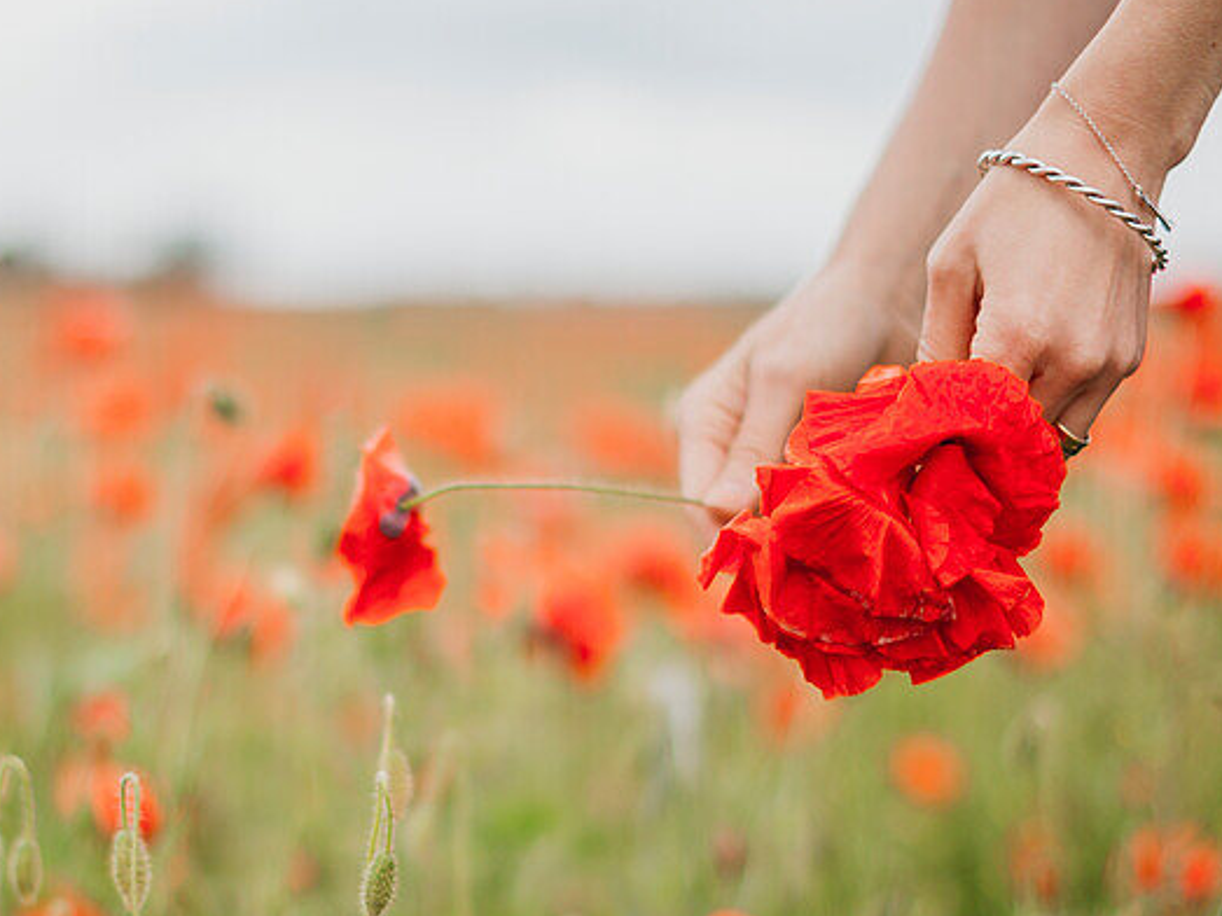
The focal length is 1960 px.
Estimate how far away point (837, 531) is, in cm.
57.1
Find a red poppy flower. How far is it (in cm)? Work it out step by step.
Position in the image: (896, 529)
Edges: (767, 641), (1036, 407)
Size in pixels = √((1036 - 767)² + (641 - 407)²) = 357 px
Real size ≈ 10.5 cm
Depth = focal length · real size / size in pixels = 1960 · 10.5 / 357 = 57.6 cm
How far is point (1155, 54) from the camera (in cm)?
62.7
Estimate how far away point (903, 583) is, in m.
0.572
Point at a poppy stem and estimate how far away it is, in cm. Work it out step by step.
Position in the image: (552, 487)
Edges: (396, 503), (713, 505)
Size in pixels = √((713 - 396)² + (505 - 503)²) = 317 px
Real size ≈ 10.0 cm
Depth = focal length · real size / size in pixels = 1960 · 10.0 / 317 = 61.8 cm
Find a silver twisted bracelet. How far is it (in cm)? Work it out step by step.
Position in the image: (1082, 195)
Edges: (989, 150), (1167, 248)
Size in pixels = √((1167 - 989)² + (248 - 150)²) = 203 px
Real size ≈ 6.5 cm
Depth = focal length · real size / size in pixels = 1960 · 6.5 / 203 = 62.8 cm
